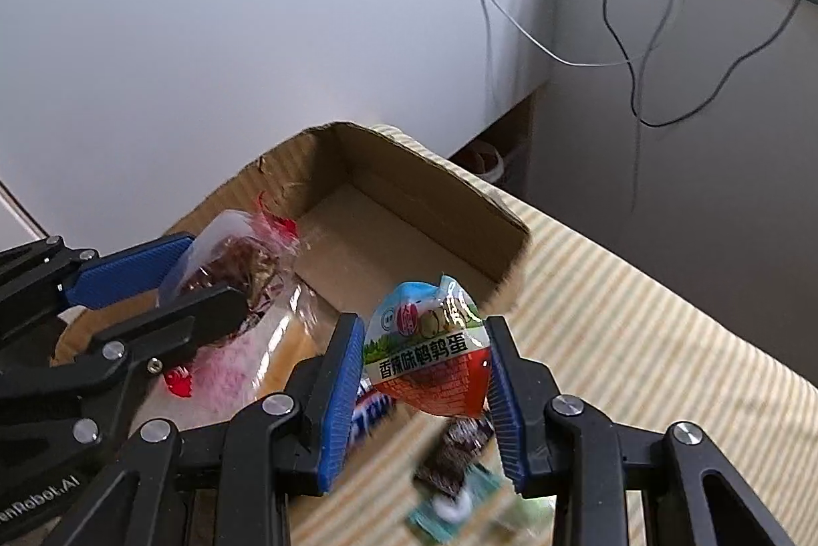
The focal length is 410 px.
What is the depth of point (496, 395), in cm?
9.3
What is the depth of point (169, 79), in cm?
22.4
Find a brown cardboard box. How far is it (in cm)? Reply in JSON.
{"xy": [382, 218], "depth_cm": 28.5}
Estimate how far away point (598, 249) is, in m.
0.254
